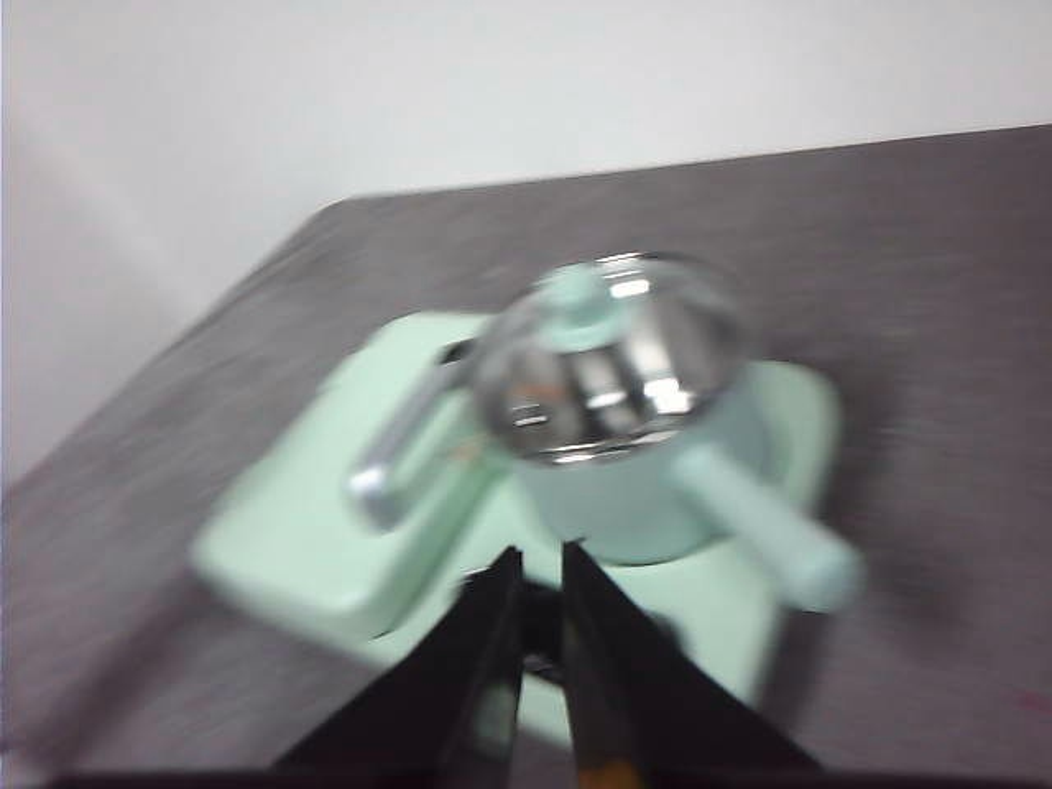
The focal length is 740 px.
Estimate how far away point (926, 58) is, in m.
0.648
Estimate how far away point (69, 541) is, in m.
0.686
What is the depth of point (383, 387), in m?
0.533
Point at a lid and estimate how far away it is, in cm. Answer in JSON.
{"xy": [618, 346], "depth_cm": 36.8}
